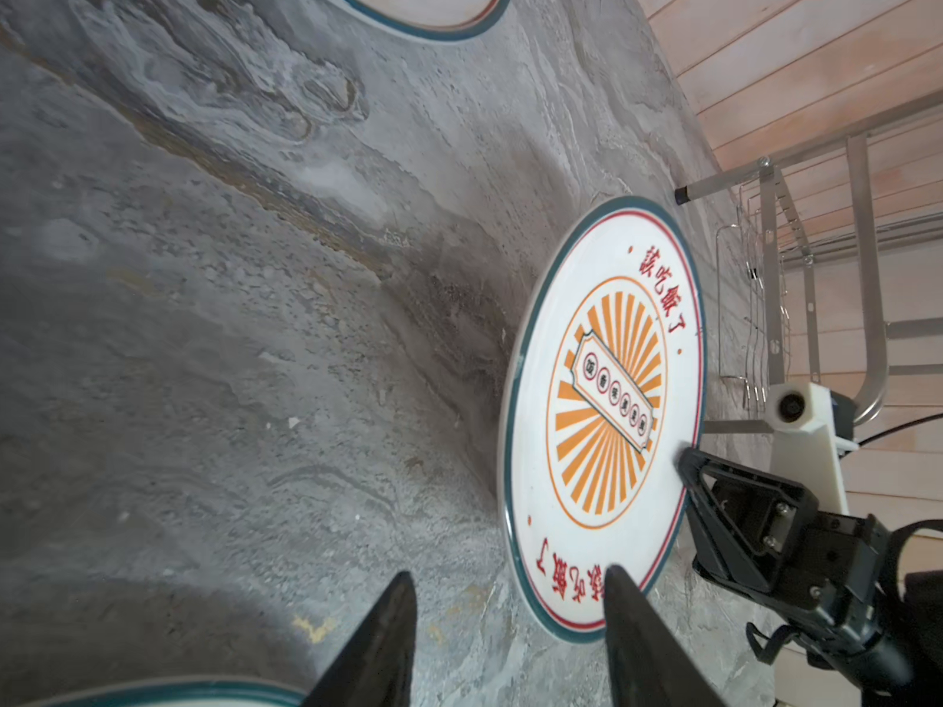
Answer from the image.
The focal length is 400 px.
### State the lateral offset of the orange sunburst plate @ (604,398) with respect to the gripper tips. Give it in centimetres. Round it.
right 4 centimetres

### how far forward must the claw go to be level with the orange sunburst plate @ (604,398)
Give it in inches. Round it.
around 4 inches

